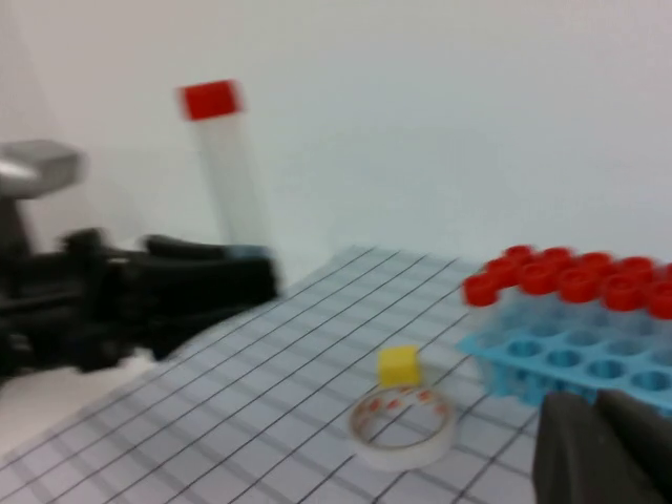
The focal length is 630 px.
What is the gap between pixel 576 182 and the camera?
0.62 metres

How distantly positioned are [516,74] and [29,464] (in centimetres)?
58.1

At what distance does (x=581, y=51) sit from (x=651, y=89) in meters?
0.07

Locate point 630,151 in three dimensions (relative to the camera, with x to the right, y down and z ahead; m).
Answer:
(0.271, -0.098, 0.573)

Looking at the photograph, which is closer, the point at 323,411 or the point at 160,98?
the point at 323,411

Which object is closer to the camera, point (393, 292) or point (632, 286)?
point (632, 286)

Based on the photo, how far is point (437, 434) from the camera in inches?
18.17

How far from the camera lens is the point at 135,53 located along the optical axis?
1.00 metres

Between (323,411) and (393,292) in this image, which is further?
(393,292)

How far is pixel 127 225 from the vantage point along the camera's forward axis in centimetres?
131.4

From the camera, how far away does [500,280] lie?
485mm

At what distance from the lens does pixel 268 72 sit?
830mm

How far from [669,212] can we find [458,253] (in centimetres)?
24.0

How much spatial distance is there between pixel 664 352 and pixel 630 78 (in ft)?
0.82

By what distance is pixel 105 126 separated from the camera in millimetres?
1178

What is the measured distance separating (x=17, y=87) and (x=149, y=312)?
1099 millimetres

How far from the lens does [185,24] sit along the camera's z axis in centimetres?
89.4

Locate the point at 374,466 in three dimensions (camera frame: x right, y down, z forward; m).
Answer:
(0.034, 0.151, 0.468)

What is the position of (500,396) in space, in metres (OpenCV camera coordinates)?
(0.137, 0.108, 0.508)

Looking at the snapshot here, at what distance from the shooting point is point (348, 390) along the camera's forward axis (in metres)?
0.56

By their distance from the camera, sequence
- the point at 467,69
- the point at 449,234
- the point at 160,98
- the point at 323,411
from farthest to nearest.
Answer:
the point at 160,98 > the point at 449,234 > the point at 467,69 > the point at 323,411

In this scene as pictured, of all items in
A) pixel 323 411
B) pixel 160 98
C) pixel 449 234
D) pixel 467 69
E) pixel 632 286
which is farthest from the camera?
pixel 160 98

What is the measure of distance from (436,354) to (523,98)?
26.2 centimetres
